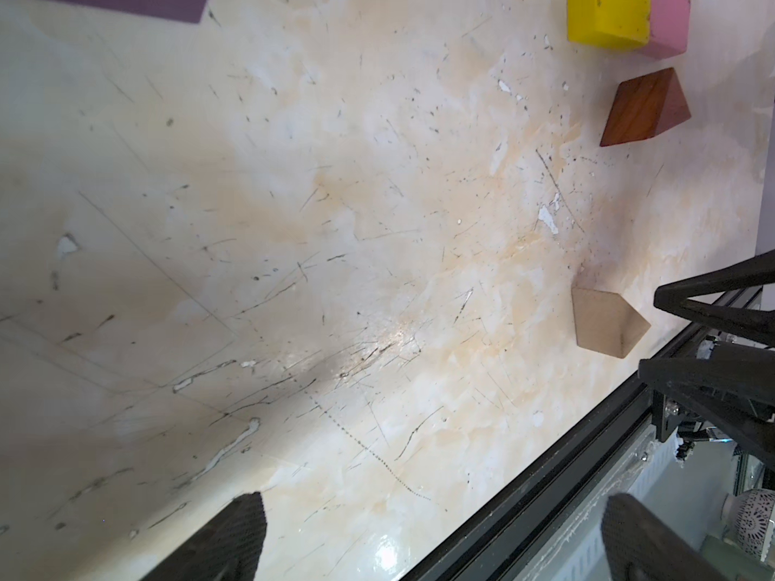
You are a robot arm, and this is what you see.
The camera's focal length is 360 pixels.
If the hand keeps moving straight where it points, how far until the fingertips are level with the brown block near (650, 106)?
6.5 inches
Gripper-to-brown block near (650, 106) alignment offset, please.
4.9 inches right, 3.6 inches up
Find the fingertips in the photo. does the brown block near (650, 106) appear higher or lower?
higher
